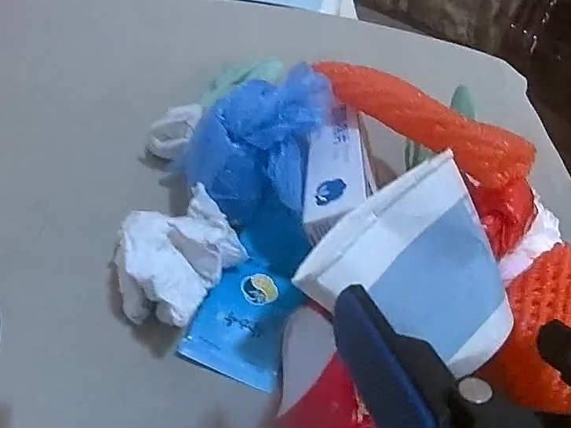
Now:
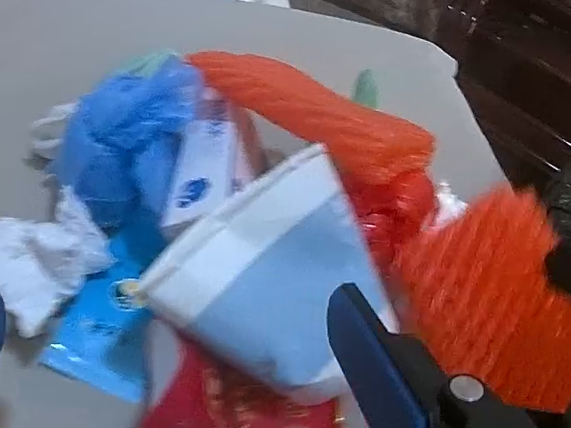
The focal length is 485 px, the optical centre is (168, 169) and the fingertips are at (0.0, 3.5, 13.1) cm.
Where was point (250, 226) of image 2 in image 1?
[398, 221]
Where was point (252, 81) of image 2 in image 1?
[376, 90]
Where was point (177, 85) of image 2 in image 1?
[310, 91]
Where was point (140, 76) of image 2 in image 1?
[270, 81]
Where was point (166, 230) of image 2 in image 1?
[308, 225]
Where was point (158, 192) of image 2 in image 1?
[293, 191]
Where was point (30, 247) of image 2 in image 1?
[171, 240]
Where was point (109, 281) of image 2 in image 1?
[241, 275]
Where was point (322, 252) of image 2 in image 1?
[455, 248]
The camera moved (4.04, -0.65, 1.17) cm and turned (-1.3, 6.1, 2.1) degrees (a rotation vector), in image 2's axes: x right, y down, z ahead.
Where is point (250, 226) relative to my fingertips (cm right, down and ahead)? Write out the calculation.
Same point in image 1: (398, 221)
Lens distortion: too large to triangulate
Estimated depth ≈ 16.1 cm
Right of the camera = (x - centre x) × depth / focal length = (250 - 168) × 16.1 / 485 = 2.7 cm
Down from the camera = (y - centre y) × depth / focal length = (226 - 169) × 16.1 / 485 = 1.9 cm
Offset = (right, down, depth) - fingertips = (2.7, 1.9, 16.1) - (0.0, 3.5, 13.1) = (2.7, -1.6, 3.0) cm
Is that point where the fingertips would close? no
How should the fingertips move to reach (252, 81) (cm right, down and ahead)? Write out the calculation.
Same point in image 1: (376, 90)
Lens distortion: too large to triangulate
Estimated depth ≈ 23.2 cm
Right of the camera = (x - centre x) × depth / focal length = (252 - 168) × 23.2 / 485 = 4.0 cm
Down from the camera = (y - centre y) × depth / focal length = (81 - 169) × 23.2 / 485 = -4.2 cm
Offset = (right, down, depth) - fingertips = (4.0, -4.2, 23.2) - (0.0, 3.5, 13.1) = (4.0, -7.7, 10.1) cm
Is that point where the fingertips would close? no
